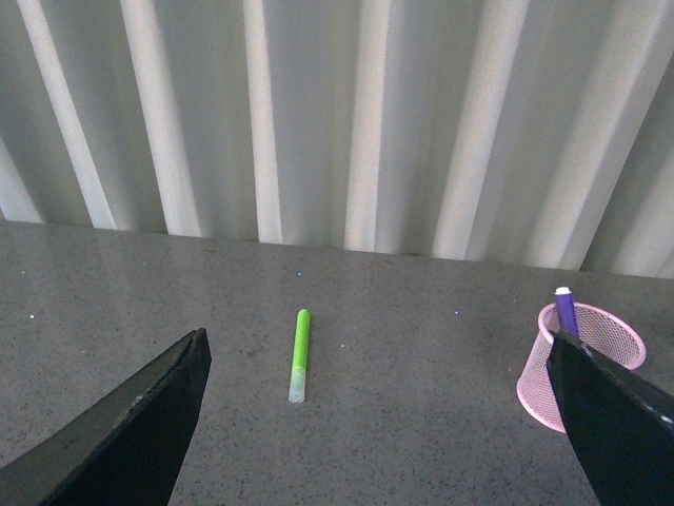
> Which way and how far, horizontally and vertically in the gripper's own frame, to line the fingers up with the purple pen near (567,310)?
Right: 21.5 cm, then down: 17.6 cm
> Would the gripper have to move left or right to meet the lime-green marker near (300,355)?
Left
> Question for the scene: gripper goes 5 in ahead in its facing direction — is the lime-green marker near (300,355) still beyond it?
Yes
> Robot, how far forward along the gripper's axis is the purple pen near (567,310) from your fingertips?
24.8 cm
